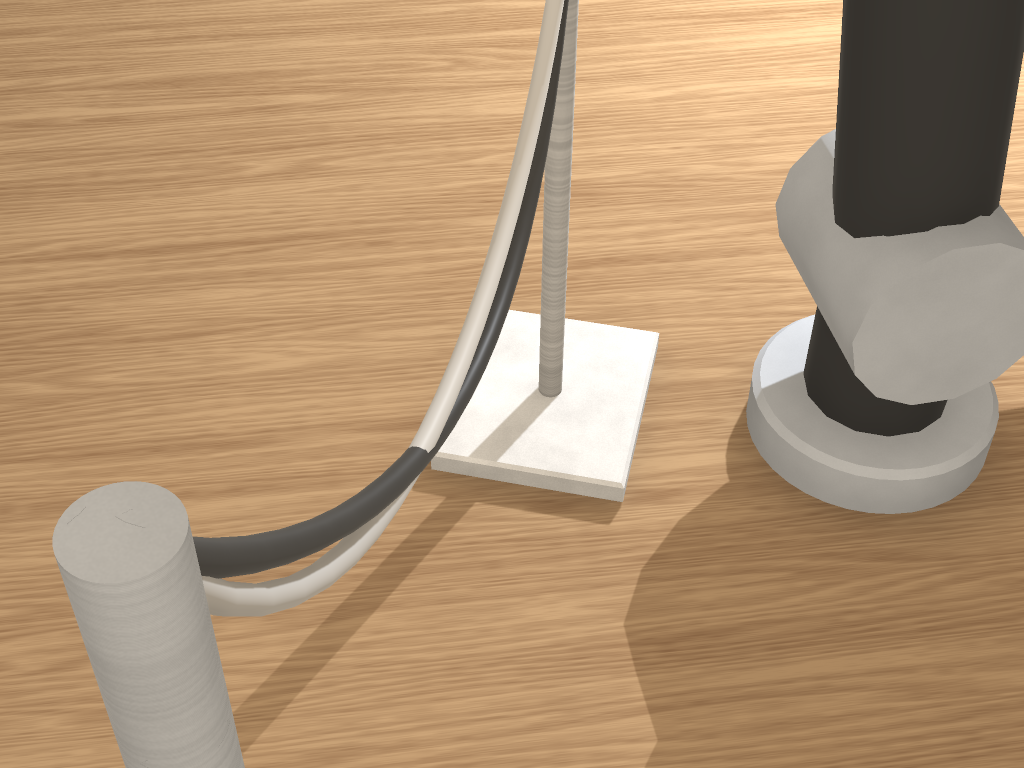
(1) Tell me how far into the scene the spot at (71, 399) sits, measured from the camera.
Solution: 84 centimetres.
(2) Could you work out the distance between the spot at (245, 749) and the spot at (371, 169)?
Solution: roughly 46 centimetres
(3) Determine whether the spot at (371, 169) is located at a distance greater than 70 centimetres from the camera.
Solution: yes
